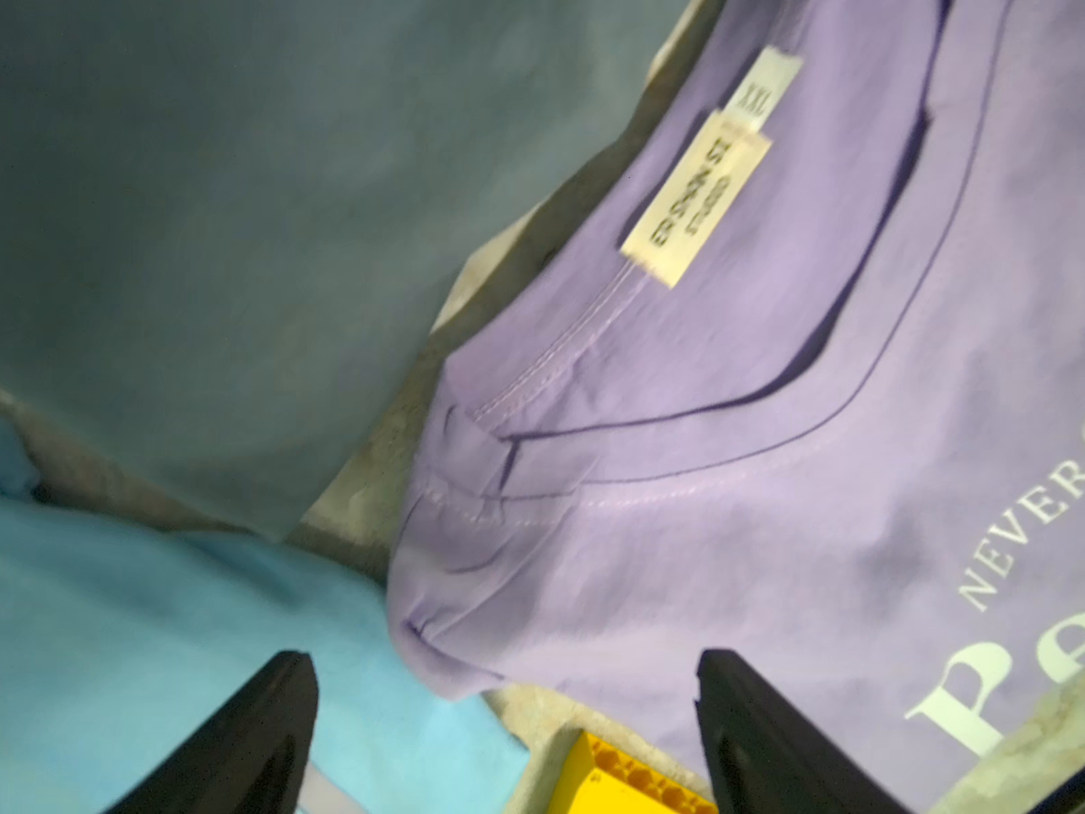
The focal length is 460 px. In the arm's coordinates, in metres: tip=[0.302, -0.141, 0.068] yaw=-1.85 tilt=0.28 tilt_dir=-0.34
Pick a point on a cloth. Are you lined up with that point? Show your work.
Cloth: pixel (62, 637)
Going straight down, the gripper lands at: (504, 570)
Offset right in the image ≈ -0.123 m
Offset up in the image ≈ -0.014 m
Image right, in the arm's axes = (cos(yaw), sin(yaw)) = (cos(-1.85), sin(-1.85)) = (-0.276, -0.961)
Image up, in the arm's axes = (-sin(yaw), cos(yaw)) = (0.961, -0.276)
Move = offset right × image right + offset up × image up = -0.123 × (-0.276, -0.961) + (-0.014) × (0.961, -0.276) = (0.020, 0.122) m
Goal = tip + move = (0.302, -0.141) + (0.020, 0.122) = (0.322, -0.019) m
Length of the move = √(0.020² + 0.122²) = 0.124 m
Lined up (within 0.02 m)? 0.124 ≥ 0.02, so no
